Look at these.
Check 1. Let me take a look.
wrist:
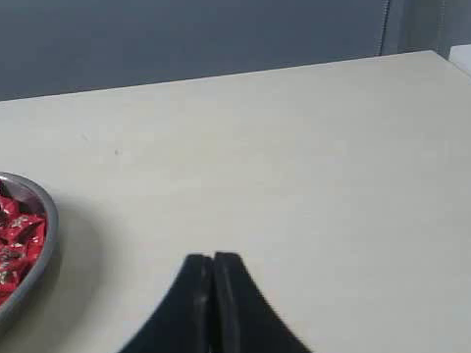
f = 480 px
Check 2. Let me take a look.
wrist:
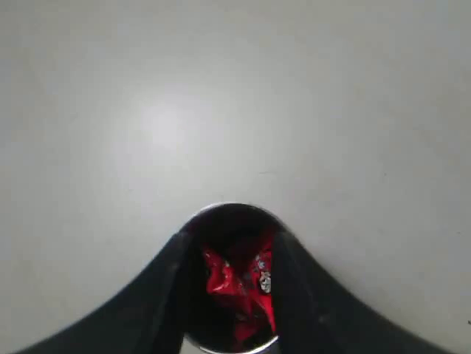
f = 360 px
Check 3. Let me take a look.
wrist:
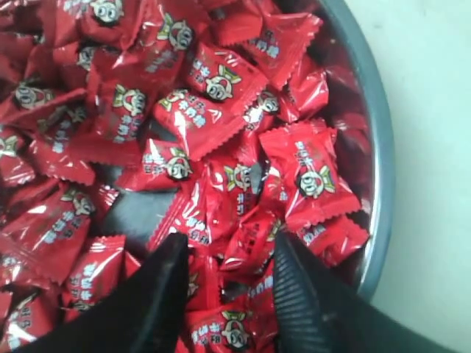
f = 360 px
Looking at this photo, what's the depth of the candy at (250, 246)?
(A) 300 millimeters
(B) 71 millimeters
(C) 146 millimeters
(C) 146 millimeters
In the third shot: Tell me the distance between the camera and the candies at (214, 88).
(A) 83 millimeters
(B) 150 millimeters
(B) 150 millimeters
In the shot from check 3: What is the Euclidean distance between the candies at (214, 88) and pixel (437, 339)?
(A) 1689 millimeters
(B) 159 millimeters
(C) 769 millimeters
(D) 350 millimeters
(B) 159 millimeters
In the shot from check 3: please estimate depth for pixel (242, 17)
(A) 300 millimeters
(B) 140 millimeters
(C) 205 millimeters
(B) 140 millimeters
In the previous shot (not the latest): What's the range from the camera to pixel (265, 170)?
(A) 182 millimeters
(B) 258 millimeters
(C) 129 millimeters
(B) 258 millimeters
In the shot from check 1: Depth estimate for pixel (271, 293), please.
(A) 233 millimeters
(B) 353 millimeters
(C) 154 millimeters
(B) 353 millimeters
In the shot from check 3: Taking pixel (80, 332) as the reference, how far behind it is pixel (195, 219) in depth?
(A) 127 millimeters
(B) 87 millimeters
(B) 87 millimeters
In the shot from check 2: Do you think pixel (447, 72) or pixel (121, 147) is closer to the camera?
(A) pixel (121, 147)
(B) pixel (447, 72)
(B) pixel (447, 72)
